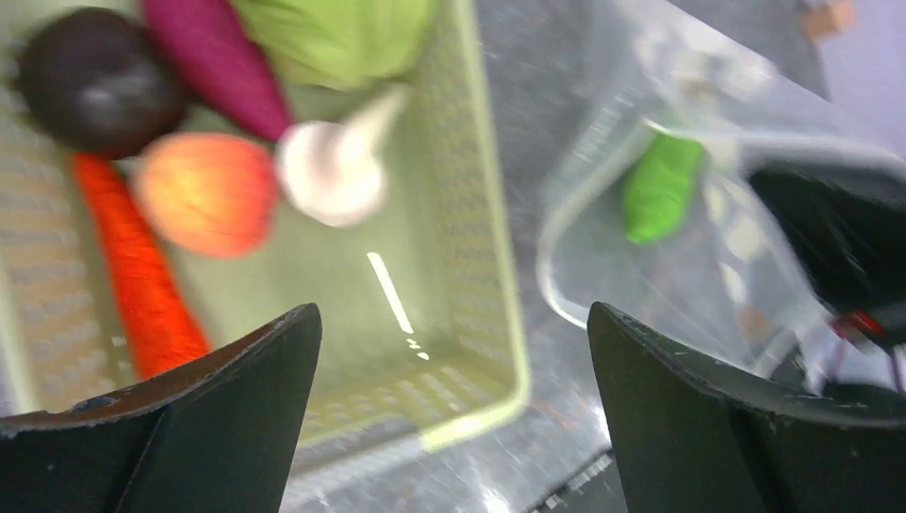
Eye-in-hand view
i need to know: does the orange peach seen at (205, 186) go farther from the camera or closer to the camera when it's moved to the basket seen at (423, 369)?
farther
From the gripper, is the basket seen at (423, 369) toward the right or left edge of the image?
left
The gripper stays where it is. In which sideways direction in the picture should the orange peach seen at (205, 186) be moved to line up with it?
right
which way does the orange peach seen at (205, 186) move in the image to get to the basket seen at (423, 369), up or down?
down
